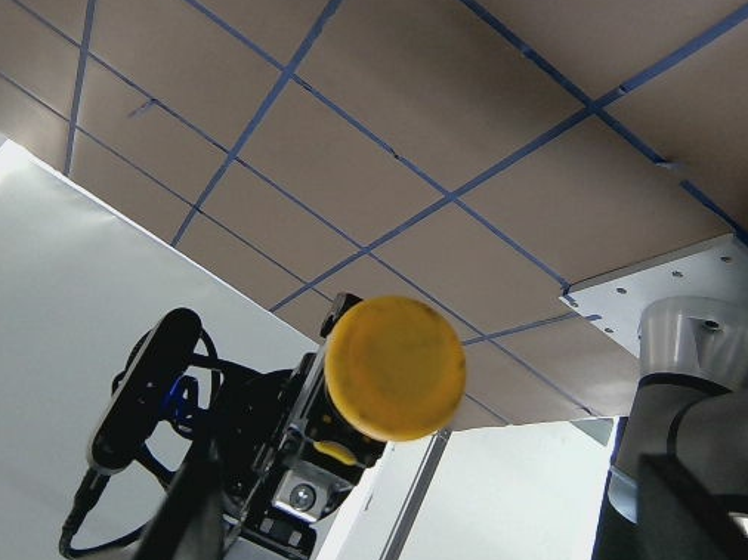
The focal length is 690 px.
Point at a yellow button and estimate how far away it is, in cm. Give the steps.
Position in the image: (395, 359)
Endpoints: (394, 296), (394, 441)
Size in pixels = 441 - 296 = 145 px
Real size ≈ 3.4 cm
Distance from the camera = focal length · real size / size in pixels = 690 · 3.4 / 145 = 16.2 cm
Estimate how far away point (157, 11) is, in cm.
78.4
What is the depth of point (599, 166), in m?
0.672
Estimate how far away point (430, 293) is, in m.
1.046
